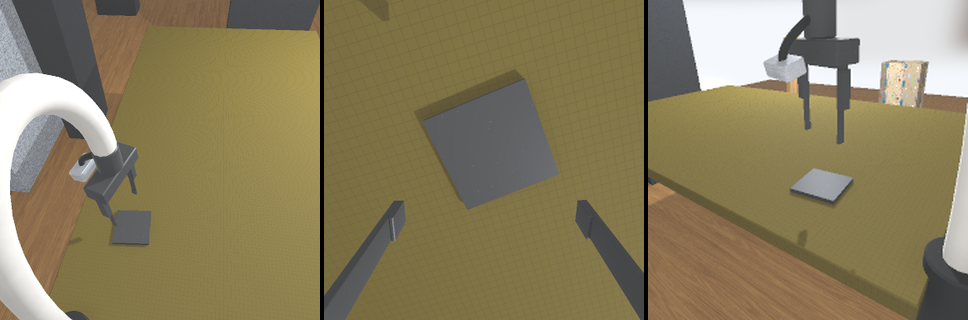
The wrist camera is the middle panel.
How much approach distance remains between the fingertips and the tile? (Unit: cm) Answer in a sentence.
The remaining forward travel before the fingers are even with the tile is 10.4cm.
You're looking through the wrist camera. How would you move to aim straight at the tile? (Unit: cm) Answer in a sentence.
To point right at the tile, I need to shift 0.3cm right and 0.6cm up.
